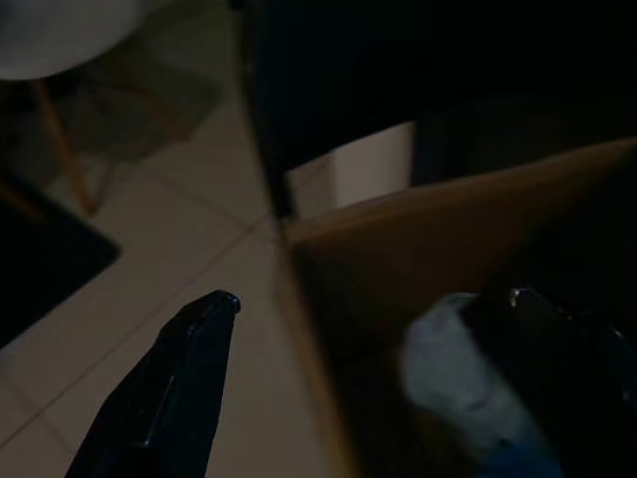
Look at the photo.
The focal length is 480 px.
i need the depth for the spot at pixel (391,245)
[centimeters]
32.6 cm.
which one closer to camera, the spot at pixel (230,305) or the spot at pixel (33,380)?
The spot at pixel (230,305).
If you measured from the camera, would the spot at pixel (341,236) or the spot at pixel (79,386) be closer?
The spot at pixel (341,236).
